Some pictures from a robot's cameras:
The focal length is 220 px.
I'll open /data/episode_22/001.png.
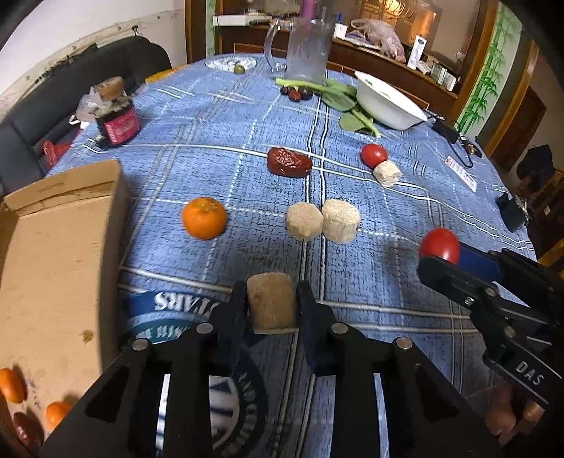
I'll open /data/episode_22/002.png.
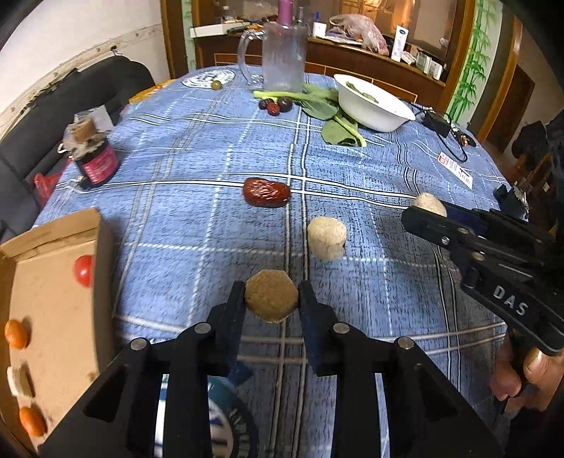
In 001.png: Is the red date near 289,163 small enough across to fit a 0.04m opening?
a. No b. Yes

b.

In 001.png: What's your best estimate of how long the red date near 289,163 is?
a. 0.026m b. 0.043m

b.

